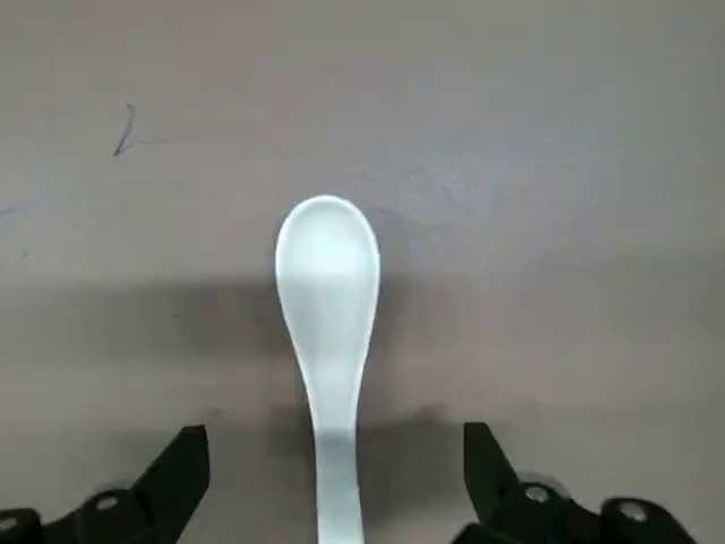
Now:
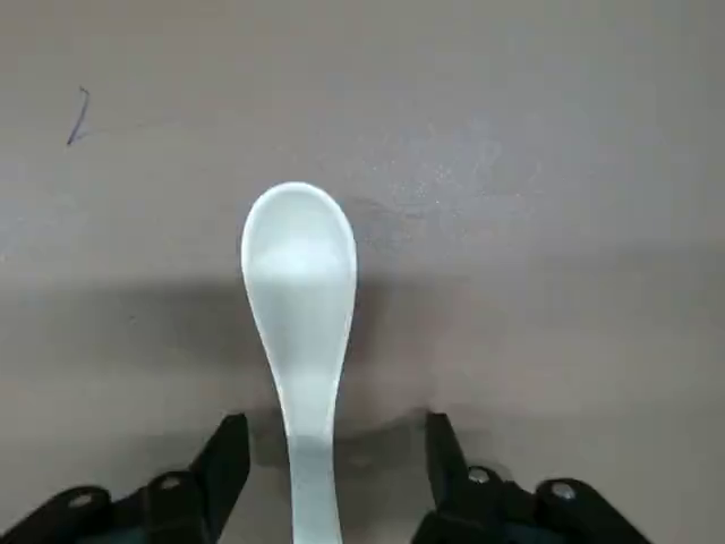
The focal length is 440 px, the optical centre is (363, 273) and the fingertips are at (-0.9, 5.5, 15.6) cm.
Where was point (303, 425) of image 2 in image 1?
[328, 417]
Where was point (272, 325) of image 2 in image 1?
[300, 325]
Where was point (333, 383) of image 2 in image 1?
[358, 377]
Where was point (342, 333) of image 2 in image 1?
[367, 331]
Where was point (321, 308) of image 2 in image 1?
[346, 309]
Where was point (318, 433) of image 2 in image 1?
[342, 425]
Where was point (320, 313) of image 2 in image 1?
[345, 313]
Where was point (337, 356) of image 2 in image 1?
[361, 352]
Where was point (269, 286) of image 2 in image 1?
[298, 289]
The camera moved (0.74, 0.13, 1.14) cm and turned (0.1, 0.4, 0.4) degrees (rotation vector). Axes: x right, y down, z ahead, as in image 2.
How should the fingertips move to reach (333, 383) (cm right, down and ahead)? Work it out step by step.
In image 1: (358, 377)
Lens distortion: small
With the camera's turn undone = (358, 377) rotated by (-0.1, -0.4, -0.4) degrees = (356, 378)
Disparity in x = 356 - 333 = 23 px
Pixels from centre = 356 - 363 = -7 px
Depth = (focal length · move right - pixels from centre · move ahead) / disparity = (440 · 0.74 - (-7) · 1.14) / 23 = (325.6 - (-7.98)) / 23 = 333.58 / 23 = 14.5 cm
Right of the camera = (x - centre x) · depth / focal length = (333 - 363) · 14.5 / 440 = -1.0 cm
Down from the camera = (y - centre y) · depth / focal length = (383 - 273) · 14.5 / 440 = 3.6 cm
Offset = (right, down, depth) - fingertips = (-1.0, 3.6, 14.5) - (-0.9, 5.5, 15.6) = (-0.1, -1.9, -1.1) cm
Between the fingers? no
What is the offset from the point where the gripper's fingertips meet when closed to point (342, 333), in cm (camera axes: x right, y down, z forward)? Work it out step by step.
In image 1: (367, 331)
Lens distortion: small
With the camera's turn undone = (367, 331) rotated by (-0.1, -0.4, -0.4) degrees = (364, 332)
Disparity in x = 364 - 342 = 22 px
Pixels from centre = 364 - 363 = 1 px
Depth = (focal length · move right - pixels from centre · move ahead) / disparity = (440 · 0.74 - 1 · 1.14) / 22 = (325.6 - 1.14) / 22 = 324.46 / 22 = 14.7 cm
Right of the camera = (x - centre x) · depth / focal length = (342 - 363) · 14.7 / 440 = -0.7 cm
Down from the camera = (y - centre y) · depth / focal length = (333 - 273) · 14.7 / 440 = 2.0 cm
Offset = (right, down, depth) - fingertips = (-0.7, 2.0, 14.7) - (-0.9, 5.5, 15.6) = (0.2, -3.5, -0.9) cm
Between the fingers? no
